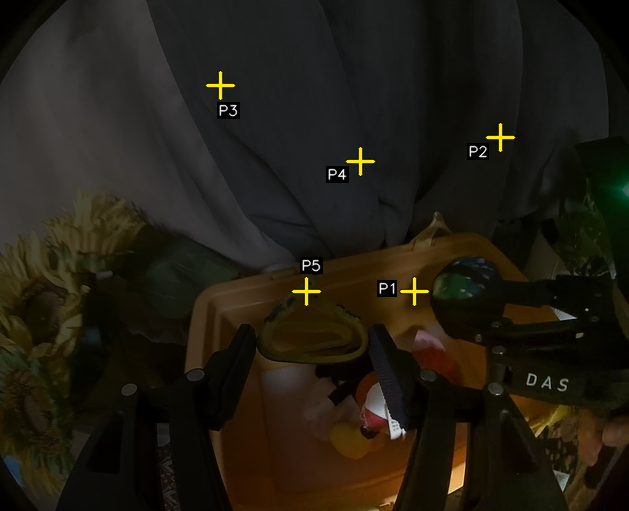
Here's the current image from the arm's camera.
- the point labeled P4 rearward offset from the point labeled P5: 2.8 inches
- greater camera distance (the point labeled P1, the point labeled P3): the point labeled P1
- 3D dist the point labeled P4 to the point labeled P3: 5.3 inches
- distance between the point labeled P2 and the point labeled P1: 7.0 inches
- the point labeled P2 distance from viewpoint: 5.6 inches
